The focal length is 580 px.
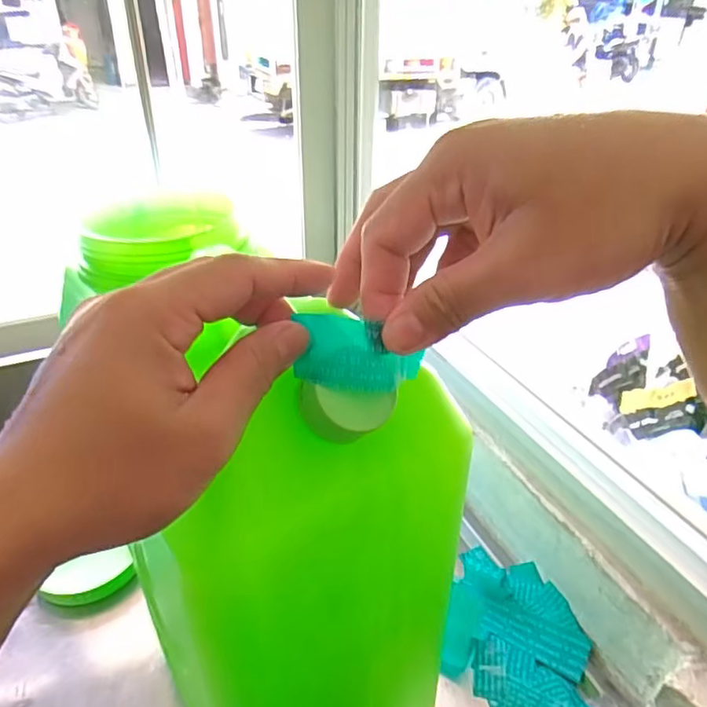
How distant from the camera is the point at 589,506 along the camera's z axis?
0.535 m

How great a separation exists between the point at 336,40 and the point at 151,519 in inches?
28.96

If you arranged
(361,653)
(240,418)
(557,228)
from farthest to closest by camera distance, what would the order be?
(361,653)
(240,418)
(557,228)

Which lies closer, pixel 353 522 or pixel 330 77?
pixel 353 522

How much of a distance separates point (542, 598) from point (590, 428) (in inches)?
7.16

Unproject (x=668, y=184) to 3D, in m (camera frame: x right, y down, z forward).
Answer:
(0.094, -0.050, 0.174)

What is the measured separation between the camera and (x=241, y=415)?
0.205 metres

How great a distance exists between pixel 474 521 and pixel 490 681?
0.600 feet

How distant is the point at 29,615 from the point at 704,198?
0.677 meters

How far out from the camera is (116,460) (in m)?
0.175

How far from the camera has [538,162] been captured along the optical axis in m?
0.182

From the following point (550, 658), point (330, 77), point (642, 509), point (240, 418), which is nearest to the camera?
point (240, 418)

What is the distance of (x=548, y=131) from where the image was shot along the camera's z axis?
181 millimetres

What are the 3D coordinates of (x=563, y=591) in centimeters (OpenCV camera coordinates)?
(20.8, 23.6, 57.8)

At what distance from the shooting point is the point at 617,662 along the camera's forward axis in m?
0.527

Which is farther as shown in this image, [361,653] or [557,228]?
[361,653]

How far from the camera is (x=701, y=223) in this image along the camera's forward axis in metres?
0.184

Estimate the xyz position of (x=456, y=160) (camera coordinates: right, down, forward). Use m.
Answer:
(0.035, -0.066, 0.199)

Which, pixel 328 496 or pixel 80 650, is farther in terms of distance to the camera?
pixel 80 650

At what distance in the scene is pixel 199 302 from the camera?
0.194 metres

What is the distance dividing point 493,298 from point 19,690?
0.588 m

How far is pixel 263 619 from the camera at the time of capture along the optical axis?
265mm

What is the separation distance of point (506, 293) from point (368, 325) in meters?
0.057
